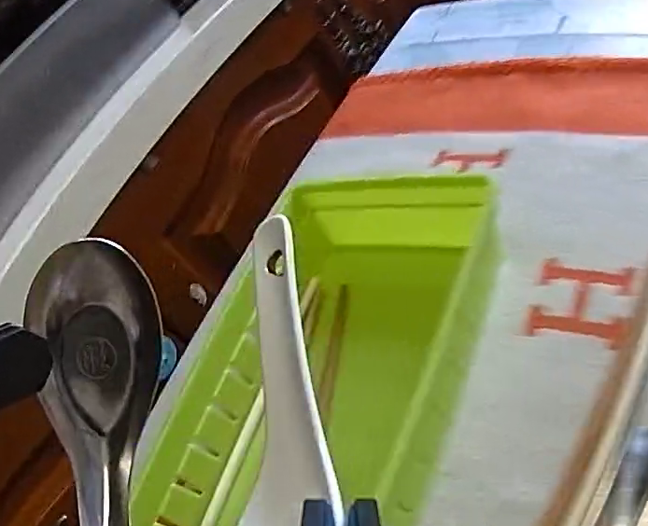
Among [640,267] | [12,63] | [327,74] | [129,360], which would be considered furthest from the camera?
[327,74]

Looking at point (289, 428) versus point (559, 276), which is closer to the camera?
point (289, 428)

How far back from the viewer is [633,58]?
33.4 centimetres

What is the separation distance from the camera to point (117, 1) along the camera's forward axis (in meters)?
0.449

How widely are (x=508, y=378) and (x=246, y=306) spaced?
0.435ft

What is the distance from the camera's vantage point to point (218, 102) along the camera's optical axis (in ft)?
1.646

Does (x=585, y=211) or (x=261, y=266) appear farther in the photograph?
(x=585, y=211)

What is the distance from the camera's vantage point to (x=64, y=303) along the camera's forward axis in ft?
0.522

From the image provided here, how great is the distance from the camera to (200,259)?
1.657 ft

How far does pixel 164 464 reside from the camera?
242mm

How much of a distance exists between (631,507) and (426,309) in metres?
0.138

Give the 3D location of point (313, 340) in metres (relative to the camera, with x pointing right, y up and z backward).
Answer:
(-0.006, -0.041, -0.298)

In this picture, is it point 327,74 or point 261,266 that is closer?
point 261,266

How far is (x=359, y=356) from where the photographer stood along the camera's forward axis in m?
0.278

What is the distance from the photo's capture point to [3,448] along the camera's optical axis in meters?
0.353

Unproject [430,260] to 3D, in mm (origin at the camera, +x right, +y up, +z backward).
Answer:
(56, 2, -296)

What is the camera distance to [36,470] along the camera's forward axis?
0.376 metres

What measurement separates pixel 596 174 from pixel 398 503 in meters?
0.206

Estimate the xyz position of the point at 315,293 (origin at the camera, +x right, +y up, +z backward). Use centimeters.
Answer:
(-0.5, -1.7, -31.8)

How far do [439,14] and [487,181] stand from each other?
1.050 feet

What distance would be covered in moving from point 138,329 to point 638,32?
0.399m

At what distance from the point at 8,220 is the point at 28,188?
30 mm

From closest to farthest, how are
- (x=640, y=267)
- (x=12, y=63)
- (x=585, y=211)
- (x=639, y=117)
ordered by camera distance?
(x=640, y=267), (x=585, y=211), (x=639, y=117), (x=12, y=63)
